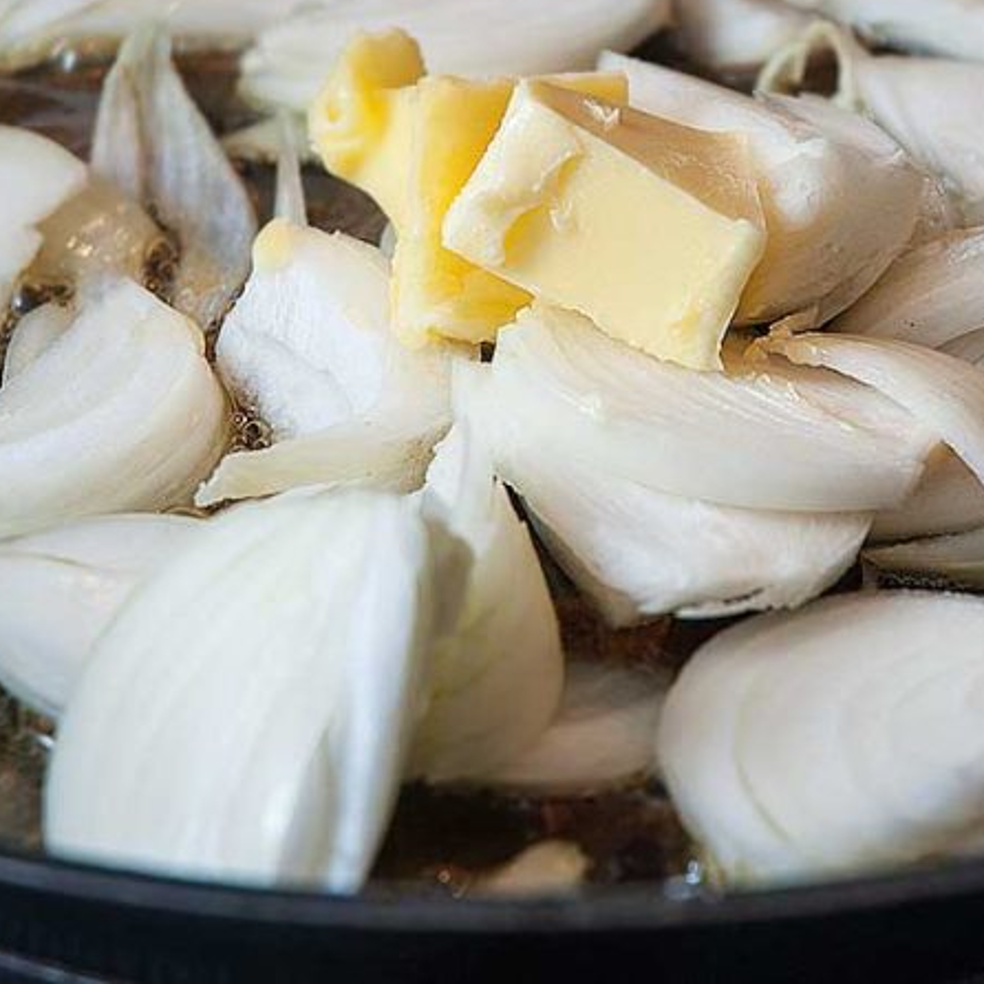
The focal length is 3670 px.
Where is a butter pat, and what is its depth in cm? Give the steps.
Location: (614, 219)
Edge pixels: (482, 157), (746, 281)
Span in pixels = √((746 − 482)² + (281 − 157)²) = 292 px
Actual span ≈ 3.4 cm
Distance = focal length × actual span ÷ span in pixels = 3670 × 3.4 ÷ 292 = 42.7 cm
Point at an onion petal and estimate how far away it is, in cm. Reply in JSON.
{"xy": [486, 12], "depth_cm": 52.8}
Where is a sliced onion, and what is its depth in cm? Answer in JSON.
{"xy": [885, 726], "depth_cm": 40.2}
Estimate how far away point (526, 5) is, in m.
0.531
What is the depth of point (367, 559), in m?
0.384
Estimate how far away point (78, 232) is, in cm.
49.3
